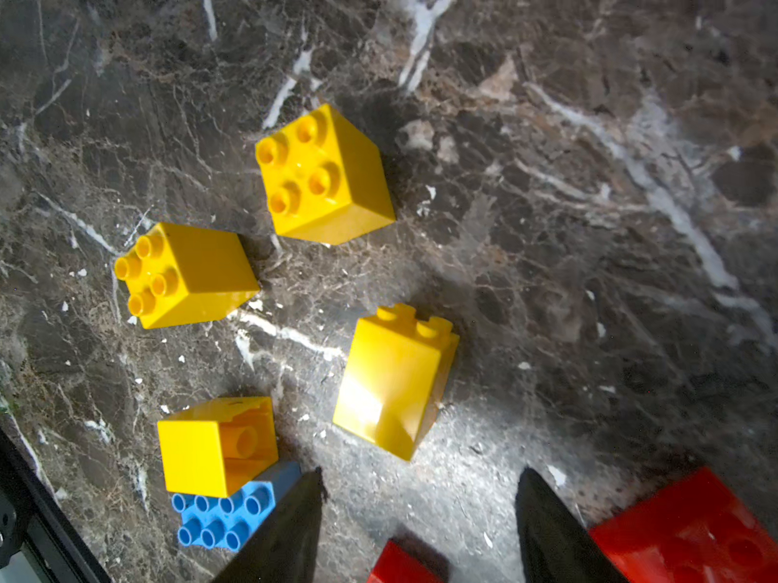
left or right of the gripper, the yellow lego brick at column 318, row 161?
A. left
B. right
A

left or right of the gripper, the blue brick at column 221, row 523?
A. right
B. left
B

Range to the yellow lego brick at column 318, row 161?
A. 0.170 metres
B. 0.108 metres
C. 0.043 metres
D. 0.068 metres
B

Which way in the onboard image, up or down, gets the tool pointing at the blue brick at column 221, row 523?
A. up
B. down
B

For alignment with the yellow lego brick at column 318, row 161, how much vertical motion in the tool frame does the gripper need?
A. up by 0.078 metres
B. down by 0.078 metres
A

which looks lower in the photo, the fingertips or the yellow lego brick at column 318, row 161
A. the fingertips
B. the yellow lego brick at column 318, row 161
A

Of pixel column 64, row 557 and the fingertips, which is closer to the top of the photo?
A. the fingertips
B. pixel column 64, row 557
A

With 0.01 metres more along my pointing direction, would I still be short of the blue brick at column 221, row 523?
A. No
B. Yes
B

